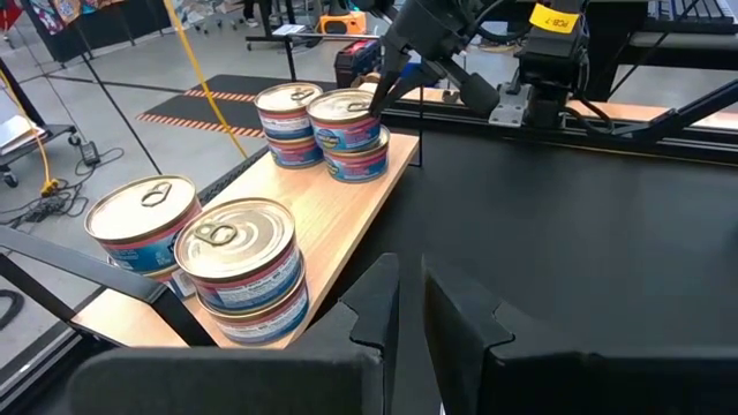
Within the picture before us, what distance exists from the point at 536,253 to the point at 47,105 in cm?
401.7

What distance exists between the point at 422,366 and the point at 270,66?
3790mm

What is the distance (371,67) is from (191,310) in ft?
8.490

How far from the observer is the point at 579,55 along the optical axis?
51.8 centimetres

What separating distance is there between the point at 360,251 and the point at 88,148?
283.6 centimetres

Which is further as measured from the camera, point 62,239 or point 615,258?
point 62,239

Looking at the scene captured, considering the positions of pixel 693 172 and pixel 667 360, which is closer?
pixel 667 360

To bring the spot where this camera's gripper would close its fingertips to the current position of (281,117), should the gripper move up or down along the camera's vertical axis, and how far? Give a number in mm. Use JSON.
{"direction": "up", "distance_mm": 134}

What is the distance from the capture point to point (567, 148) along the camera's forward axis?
57.8 cm

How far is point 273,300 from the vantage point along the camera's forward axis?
0.276 metres

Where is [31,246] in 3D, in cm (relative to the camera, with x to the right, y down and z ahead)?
(-18.1, 1.9, 19.7)

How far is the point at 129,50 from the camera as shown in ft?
14.776

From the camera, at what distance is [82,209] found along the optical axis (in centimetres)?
198.4

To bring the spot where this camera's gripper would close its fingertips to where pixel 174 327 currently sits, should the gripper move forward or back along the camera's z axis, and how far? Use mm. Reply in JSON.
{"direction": "forward", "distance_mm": 75}

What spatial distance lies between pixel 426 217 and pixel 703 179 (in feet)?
1.251

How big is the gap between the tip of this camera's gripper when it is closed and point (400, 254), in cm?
32.0

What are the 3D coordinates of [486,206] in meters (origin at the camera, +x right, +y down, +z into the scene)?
(0.147, -0.006, 0.481)

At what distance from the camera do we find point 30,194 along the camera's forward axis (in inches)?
83.46

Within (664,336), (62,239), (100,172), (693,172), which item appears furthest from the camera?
(100,172)

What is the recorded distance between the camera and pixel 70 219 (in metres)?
1.917

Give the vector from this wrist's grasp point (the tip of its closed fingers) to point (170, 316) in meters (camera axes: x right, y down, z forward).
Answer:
(-0.108, 0.032, 0.070)

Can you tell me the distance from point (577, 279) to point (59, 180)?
9.198 feet

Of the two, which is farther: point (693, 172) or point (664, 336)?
point (693, 172)

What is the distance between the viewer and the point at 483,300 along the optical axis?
7.5 centimetres

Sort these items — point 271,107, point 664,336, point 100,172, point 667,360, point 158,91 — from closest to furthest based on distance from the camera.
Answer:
point 667,360, point 664,336, point 271,107, point 100,172, point 158,91

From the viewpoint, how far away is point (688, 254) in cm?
39.6

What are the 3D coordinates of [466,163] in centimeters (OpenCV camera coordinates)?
(14.2, -7.2, 56.3)
